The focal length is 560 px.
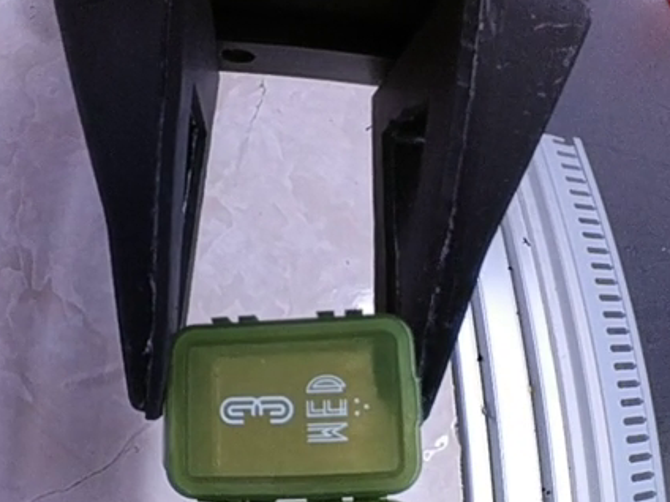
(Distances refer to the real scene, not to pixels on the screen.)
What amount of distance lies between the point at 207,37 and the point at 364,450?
0.255ft

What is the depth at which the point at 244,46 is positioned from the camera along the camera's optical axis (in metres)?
0.112

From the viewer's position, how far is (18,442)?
8.17 inches

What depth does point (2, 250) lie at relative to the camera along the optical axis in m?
0.248

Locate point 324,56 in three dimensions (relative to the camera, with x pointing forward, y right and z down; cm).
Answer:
(11.5, -0.2, -4.2)

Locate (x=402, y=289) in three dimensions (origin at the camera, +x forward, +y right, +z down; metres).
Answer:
(0.099, 0.012, 0.007)

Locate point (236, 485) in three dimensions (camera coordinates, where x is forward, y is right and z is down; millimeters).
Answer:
(79, -15, 36)

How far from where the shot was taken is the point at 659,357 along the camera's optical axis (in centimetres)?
30.4

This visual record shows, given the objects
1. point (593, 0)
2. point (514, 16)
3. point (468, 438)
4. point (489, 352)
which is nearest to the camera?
point (514, 16)

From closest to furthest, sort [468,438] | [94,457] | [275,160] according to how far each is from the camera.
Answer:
[94,457], [468,438], [275,160]

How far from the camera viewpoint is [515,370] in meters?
0.280

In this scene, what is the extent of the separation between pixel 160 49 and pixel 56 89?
0.285 metres

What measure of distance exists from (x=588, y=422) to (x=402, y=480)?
9.38 inches

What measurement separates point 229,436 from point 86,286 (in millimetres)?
198

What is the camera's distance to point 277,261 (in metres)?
0.279

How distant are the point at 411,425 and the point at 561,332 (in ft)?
0.796

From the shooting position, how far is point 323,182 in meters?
0.309

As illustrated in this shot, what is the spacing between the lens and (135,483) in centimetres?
21.3

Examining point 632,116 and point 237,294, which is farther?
point 632,116

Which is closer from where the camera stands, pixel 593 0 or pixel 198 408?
pixel 198 408

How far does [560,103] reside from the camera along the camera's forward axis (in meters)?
0.393

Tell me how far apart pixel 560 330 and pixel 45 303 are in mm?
271
